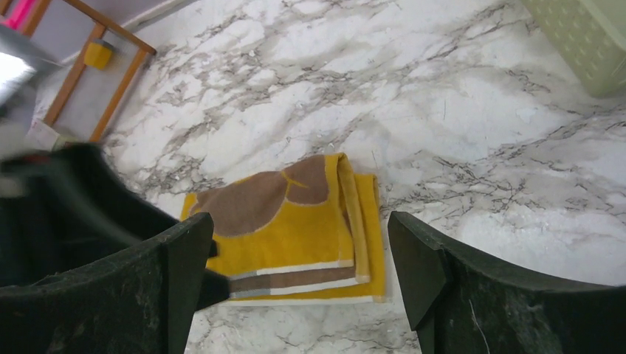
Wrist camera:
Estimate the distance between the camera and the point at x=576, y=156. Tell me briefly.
Roughly 26cm.
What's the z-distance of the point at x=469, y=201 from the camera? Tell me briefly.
That's 29cm.
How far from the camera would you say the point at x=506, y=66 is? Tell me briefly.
30cm, roughly.
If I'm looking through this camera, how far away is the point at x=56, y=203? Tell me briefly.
Somewhere near 14cm.
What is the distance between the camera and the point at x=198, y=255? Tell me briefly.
It's 13cm away.
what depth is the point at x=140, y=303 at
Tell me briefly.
9cm, roughly.
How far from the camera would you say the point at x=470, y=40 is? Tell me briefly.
Somewhere near 32cm.
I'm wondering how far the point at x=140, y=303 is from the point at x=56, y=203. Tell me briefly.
Roughly 9cm in a straight line.
